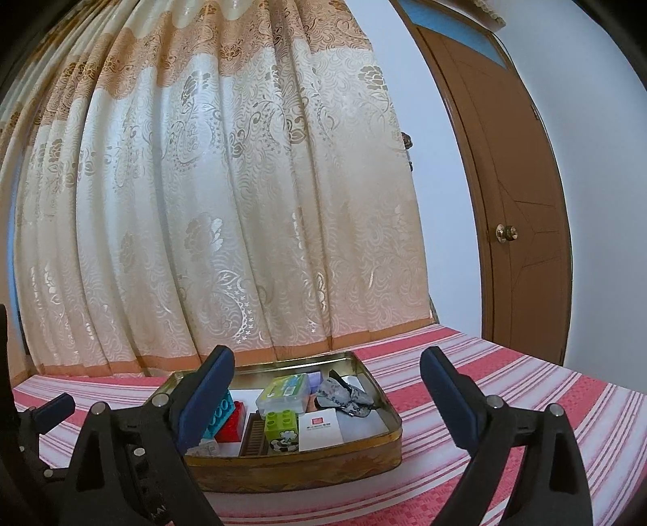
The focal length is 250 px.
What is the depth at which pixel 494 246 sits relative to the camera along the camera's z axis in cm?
66.8

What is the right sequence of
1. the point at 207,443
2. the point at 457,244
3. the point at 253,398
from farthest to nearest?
the point at 457,244
the point at 253,398
the point at 207,443

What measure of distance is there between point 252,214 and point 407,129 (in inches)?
19.41

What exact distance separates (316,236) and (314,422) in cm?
33.0

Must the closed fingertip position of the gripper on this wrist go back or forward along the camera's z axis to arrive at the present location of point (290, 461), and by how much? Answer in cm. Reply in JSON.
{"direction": "forward", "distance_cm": 2.4}

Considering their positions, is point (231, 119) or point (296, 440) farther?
point (231, 119)

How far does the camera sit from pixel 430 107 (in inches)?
23.57

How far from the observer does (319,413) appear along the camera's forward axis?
0.785ft

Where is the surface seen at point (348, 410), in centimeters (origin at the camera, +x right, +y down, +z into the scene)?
(2.5, 14.7, 24.7)

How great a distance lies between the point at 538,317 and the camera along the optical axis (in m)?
0.748

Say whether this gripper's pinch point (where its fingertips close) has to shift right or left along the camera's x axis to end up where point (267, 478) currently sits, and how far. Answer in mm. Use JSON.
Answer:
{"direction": "left", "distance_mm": 49}

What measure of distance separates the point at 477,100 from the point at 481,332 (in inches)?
34.24

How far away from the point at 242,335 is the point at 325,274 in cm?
20.0

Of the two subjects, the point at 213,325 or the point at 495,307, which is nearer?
the point at 213,325

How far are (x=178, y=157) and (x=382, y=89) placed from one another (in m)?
0.466

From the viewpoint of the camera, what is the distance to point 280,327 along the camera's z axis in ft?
1.590

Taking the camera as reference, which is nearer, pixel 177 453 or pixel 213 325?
pixel 177 453

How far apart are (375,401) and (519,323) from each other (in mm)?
809

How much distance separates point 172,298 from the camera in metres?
0.411

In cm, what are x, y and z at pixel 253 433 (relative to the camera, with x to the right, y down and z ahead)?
(-8.0, 17.0, 22.5)

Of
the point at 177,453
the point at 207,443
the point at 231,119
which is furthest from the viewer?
the point at 231,119

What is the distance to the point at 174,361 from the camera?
1.384 ft

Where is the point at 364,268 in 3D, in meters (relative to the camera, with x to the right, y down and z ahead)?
(0.077, -0.020, 0.493)

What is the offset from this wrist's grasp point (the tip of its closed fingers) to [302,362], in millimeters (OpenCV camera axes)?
(-37, 90, 229)

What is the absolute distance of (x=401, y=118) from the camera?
0.581 metres

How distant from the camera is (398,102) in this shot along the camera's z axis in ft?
1.890

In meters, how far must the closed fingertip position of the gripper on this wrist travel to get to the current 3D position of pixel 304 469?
0.122
